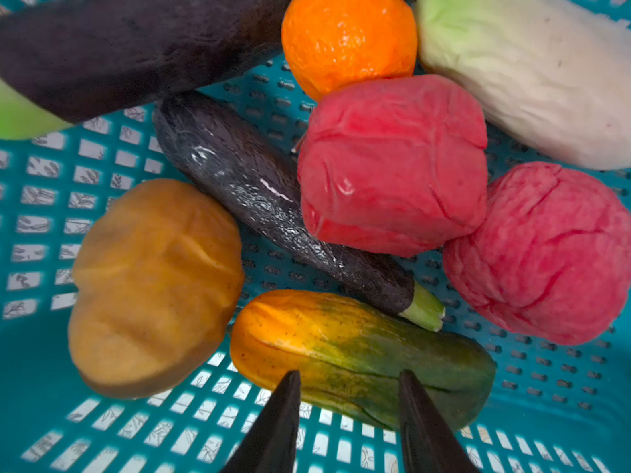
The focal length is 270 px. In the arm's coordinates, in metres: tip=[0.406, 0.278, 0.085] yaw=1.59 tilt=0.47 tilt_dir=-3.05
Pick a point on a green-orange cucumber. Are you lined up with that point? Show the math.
Green-orange cucumber: at (361, 354)
Spot straight below the gripper: (349, 358)
Gap right in the image ≈ 0.005 m
Gap up in the image ≈ 0.001 m
Image right, in the arm's axes = (cos(yaw), sin(yaw)) = (cos(1.59), sin(1.59)) = (-0.019, 1.000)
Image up, in the arm's axes = (-sin(yaw), cos(yaw)) = (-1.000, -0.019)
Move = gap right * image right + gap up * image up = 0.005 * (-0.019, 1.000) + 0.001 * (-1.000, -0.019) = (-0.001, 0.005) m
New position = tip + move = (0.406, 0.278) + (-0.001, 0.005) = (0.405, 0.283) m
Distance to move = sqrt((-0.001)^2 + 0.005^2) = 0.005 m
Lined up (within 0.02 m)? 0.005 < 0.02, so yes
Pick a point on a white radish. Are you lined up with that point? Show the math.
White radish: at (553, 79)
Spot straight below the gripper: (349, 358)
Gap right in the image ≈ 0.079 m
Gap up in the image ≈ 0.105 m
Image right, in the arm's axes = (cos(yaw), sin(yaw)) = (cos(1.59), sin(1.59)) = (-0.019, 1.000)
Image up, in the arm's axes = (-sin(yaw), cos(yaw)) = (-1.000, -0.019)
Move = gap right * image right + gap up * image up = 0.079 * (-0.019, 1.000) + 0.105 * (-1.000, -0.019) = (-0.107, 0.077) m
New position = tip + move = (0.406, 0.278) + (-0.107, 0.077) = (0.299, 0.355) m
Distance to move = sqrt((-0.107)^2 + 0.077^2) = 0.132 m
Lined up (within 0.02 m)? 0.132 >= 0.02, so no
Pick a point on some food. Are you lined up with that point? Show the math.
Food: at (393, 166)
Spot straight below the gripper: (349, 358)
Gap right in the image ≈ 0.016 m
Gap up in the image ≈ 0.071 m
Image right, in the arm's axes = (cos(yaw), sin(yaw)) = (cos(1.59), sin(1.59)) = (-0.019, 1.000)
Image up, in the arm's axes = (-sin(yaw), cos(yaw)) = (-1.000, -0.019)
Move = gap right * image right + gap up * image up = 0.016 * (-0.019, 1.000) + 0.071 * (-1.000, -0.019) = (-0.071, 0.015) m
New position = tip + move = (0.406, 0.278) + (-0.071, 0.015) = (0.335, 0.293) m
Distance to move = sqrt((-0.071)^2 + 0.015^2) = 0.073 m
Lined up (within 0.02 m)? 0.073 >= 0.02, so no
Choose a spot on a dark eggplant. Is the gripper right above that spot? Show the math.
Dark eggplant: at (269, 195)
Spot straight below the gripper: (349, 358)
Gap right in the image ≈ -0.035 m
Gap up in the image ≈ 0.067 m
Image right, in the arm's axes = (cos(yaw), sin(yaw)) = (cos(1.59), sin(1.59)) = (-0.019, 1.000)
Image up, in the arm's axes = (-sin(yaw), cos(yaw)) = (-1.000, -0.019)
Move = gap right * image right + gap up * image up = -0.035 * (-0.019, 1.000) + 0.067 * (-1.000, -0.019) = (-0.066, -0.036) m
New position = tip + move = (0.406, 0.278) + (-0.066, -0.036) = (0.340, 0.242) m
Distance to move = sqrt((-0.066)^2 + (-0.036)^2) = 0.075 m
Lined up (within 0.02 m)? 0.075 >= 0.02, so no
